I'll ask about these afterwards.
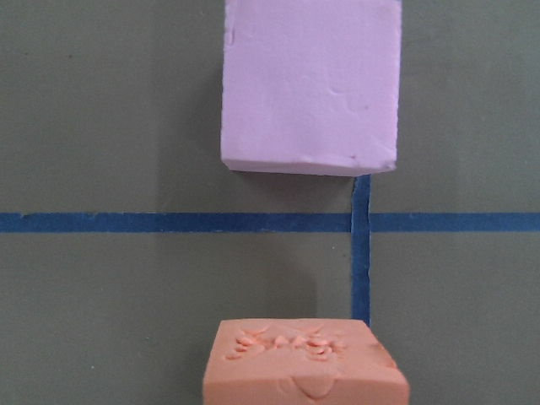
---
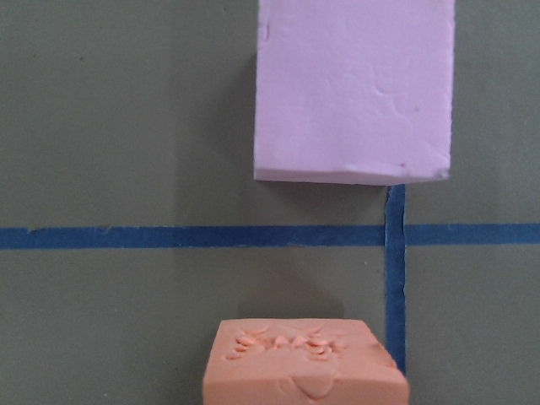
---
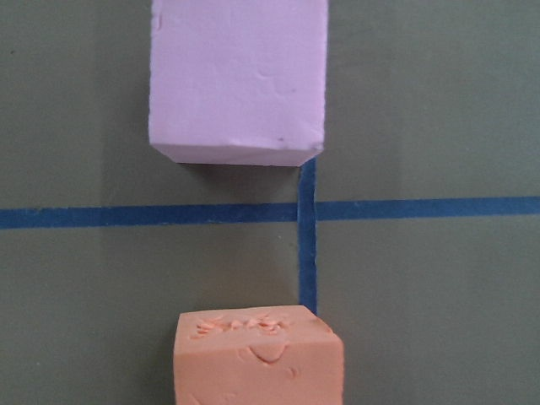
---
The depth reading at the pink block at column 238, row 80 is 0.138m.
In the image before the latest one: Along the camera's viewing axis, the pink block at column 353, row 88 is 0.121m out.
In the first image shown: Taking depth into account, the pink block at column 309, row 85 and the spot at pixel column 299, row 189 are 0.068m apart.
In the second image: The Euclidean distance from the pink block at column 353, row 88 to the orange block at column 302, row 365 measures 0.087m.
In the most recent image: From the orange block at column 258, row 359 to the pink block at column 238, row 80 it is 0.097m.
